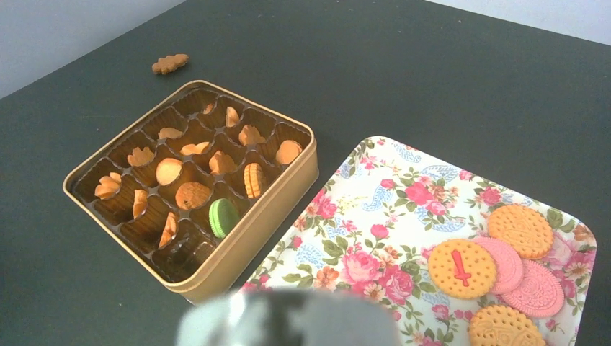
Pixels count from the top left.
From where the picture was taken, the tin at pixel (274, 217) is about 28.1 centimetres away.
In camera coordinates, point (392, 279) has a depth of 25.5 centimetres.
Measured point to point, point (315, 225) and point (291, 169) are 6.0 centimetres apart.
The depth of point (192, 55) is 50.2 centimetres.
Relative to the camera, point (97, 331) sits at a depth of 25.9 centimetres.
